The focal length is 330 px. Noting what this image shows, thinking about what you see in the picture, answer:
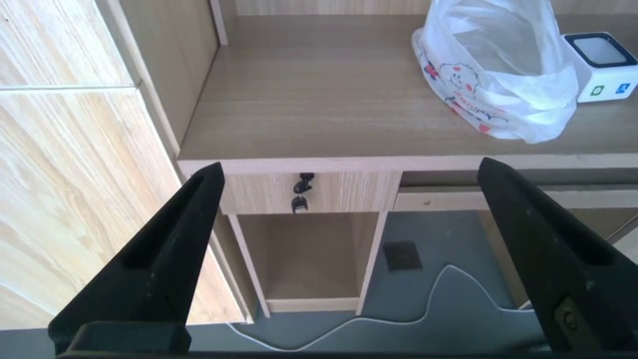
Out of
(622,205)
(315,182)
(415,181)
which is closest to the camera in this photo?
(315,182)

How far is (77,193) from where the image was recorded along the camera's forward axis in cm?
48.4

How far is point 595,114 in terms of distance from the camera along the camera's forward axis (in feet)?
1.724

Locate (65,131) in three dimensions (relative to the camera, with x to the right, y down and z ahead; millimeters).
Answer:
(-311, -69, 398)

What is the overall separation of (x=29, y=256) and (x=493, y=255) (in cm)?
125.1

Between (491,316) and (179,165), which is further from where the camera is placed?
(491,316)

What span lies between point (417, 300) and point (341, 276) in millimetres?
281

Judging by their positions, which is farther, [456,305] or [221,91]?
[456,305]

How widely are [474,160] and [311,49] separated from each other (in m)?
0.371

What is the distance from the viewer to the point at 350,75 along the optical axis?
1.904 feet

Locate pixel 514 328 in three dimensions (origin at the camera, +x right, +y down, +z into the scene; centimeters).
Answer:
(58.5, 42.2, 98.6)

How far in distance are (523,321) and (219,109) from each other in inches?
41.52

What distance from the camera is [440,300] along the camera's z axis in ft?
3.408

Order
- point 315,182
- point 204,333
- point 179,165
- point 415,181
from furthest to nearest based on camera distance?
point 204,333 > point 415,181 > point 315,182 > point 179,165

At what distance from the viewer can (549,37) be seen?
1.682 feet

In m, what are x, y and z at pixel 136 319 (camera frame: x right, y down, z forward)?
(-0.041, 0.029, 0.073)

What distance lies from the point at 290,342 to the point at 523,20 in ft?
3.102

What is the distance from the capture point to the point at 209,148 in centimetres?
45.9

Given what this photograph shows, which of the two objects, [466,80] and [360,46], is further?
[360,46]

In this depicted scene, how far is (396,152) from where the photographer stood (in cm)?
46.0

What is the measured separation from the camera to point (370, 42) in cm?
65.7

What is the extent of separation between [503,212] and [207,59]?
576 mm

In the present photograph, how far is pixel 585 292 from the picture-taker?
76mm
